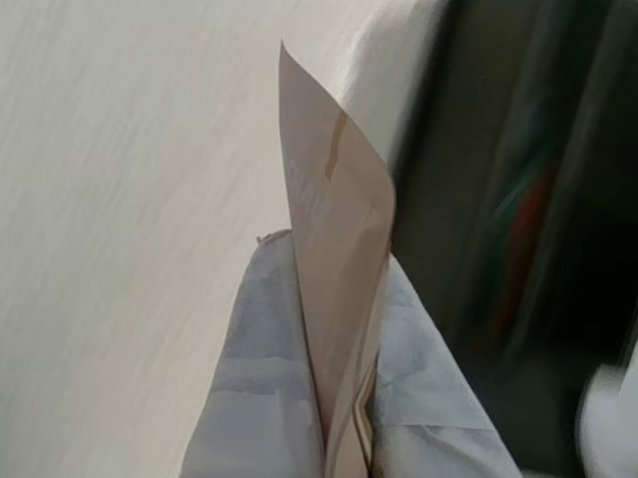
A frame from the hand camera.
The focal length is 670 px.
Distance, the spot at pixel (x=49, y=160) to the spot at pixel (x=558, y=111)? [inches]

My estimate is 8.8 inches.

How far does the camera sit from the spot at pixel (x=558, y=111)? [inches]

Maybe 11.4 inches.

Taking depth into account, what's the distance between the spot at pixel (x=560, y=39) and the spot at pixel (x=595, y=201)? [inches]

I'd say 2.8 inches.

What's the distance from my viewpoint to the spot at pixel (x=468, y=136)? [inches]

11.9 inches.

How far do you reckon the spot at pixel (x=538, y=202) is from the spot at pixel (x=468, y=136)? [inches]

Close to 1.6 inches.

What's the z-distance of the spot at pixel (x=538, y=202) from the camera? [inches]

Its depth is about 11.4 inches.

